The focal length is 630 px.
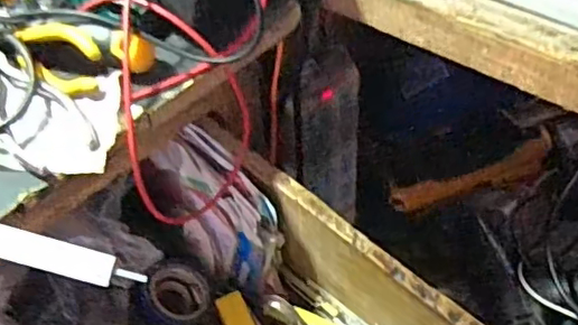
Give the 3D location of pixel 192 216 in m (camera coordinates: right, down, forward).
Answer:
(-0.075, 0.043, 0.480)

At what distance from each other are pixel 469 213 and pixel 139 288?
1.376 ft

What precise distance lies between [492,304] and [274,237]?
0.315 metres

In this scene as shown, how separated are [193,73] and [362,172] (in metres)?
0.393

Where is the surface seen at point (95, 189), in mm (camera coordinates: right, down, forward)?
(-135, 20, 429)

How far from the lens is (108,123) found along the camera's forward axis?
14.18 inches

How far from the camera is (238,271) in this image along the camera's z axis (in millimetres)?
482

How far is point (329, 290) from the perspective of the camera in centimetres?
47.3

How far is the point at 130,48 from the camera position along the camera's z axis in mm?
374

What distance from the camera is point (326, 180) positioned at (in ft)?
2.023

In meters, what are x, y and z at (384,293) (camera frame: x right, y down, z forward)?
(0.062, 0.087, 0.418)

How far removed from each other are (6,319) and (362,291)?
0.243 metres

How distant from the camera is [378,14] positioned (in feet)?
1.442

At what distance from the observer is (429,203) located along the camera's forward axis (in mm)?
751

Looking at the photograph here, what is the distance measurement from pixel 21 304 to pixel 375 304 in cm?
24.2

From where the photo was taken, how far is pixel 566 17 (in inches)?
15.12

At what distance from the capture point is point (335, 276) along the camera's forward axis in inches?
17.88
